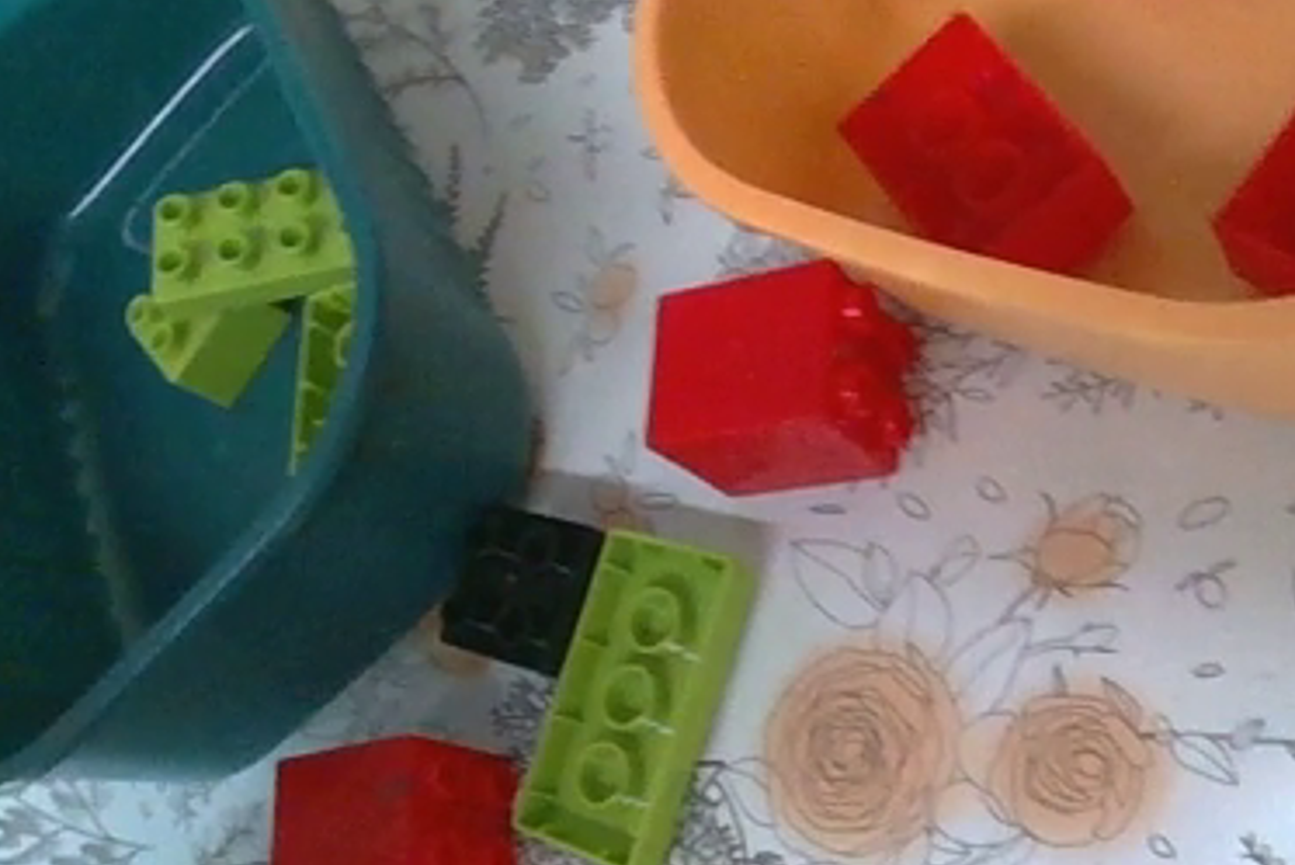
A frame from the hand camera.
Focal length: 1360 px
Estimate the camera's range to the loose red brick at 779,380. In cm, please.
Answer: The loose red brick at 779,380 sits about 24.4 centimeters away.
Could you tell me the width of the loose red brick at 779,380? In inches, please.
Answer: Around 2.0 inches across.
